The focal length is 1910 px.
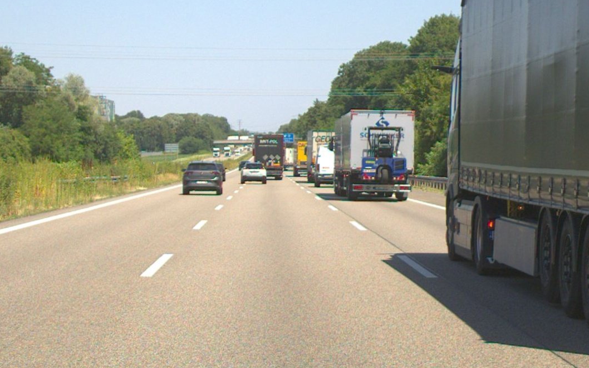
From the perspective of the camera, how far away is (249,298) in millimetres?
21666

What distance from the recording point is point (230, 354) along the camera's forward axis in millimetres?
15358

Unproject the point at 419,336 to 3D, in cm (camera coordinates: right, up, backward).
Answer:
(112, -136, -1708)

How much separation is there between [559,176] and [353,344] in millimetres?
4512

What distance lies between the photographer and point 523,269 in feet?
78.4

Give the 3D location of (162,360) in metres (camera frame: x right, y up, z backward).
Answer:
(-1.03, -1.36, -14.86)

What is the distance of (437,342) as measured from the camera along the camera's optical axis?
16625 millimetres

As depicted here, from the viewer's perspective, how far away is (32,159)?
65.9 metres

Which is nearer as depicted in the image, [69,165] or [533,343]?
[533,343]

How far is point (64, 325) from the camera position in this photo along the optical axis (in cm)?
1793

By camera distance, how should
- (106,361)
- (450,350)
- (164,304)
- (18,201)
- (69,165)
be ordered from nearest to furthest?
1. (106,361)
2. (450,350)
3. (164,304)
4. (18,201)
5. (69,165)

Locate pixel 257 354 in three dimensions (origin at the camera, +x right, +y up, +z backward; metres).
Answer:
(-0.30, -1.37, -15.37)

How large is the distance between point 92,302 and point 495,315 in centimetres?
438

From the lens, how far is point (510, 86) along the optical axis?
24409mm

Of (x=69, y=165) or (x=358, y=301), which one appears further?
(x=69, y=165)

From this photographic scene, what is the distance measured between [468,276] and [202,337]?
9893mm

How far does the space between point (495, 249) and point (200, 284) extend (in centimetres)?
410

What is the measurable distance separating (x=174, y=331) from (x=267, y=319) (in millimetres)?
1664

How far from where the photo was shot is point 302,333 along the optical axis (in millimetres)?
17277

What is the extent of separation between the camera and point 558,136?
2017 centimetres

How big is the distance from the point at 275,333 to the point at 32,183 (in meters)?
41.4

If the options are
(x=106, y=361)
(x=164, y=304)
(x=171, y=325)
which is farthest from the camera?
(x=164, y=304)

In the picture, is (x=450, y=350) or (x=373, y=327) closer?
(x=450, y=350)
